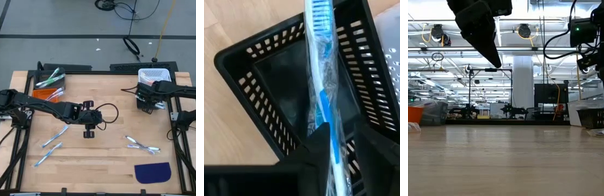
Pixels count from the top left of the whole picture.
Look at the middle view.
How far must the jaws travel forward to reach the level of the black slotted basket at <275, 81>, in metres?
0.068
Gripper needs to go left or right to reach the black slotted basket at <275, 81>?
left
